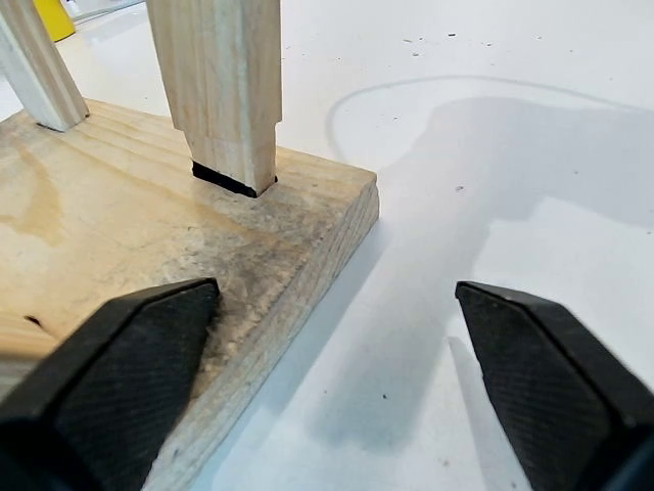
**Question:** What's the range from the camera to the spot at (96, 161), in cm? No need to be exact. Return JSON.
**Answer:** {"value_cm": 15}

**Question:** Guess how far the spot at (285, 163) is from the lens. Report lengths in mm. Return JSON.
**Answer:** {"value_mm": 145}

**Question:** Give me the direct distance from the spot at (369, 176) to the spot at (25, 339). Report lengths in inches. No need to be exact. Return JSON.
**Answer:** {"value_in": 5}

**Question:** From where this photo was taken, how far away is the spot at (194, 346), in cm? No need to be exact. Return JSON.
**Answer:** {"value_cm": 8}

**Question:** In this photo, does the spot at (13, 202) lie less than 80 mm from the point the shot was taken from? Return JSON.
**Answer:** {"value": false}

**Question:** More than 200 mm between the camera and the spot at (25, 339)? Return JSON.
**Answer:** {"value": false}

